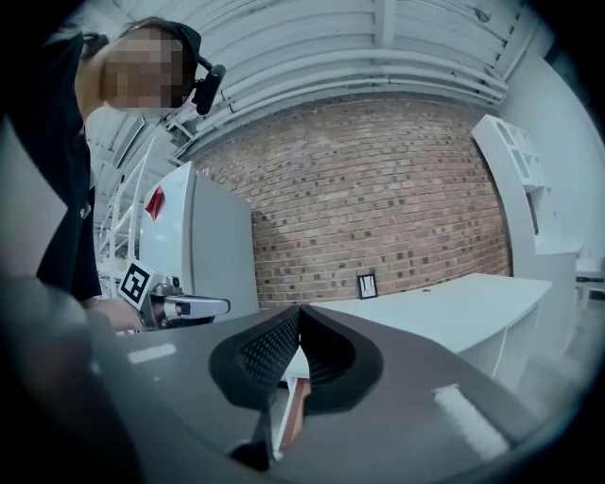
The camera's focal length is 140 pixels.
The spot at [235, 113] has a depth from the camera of 1083mm.
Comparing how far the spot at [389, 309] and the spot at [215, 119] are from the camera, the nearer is the spot at [389, 309].
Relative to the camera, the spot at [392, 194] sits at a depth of 864mm.
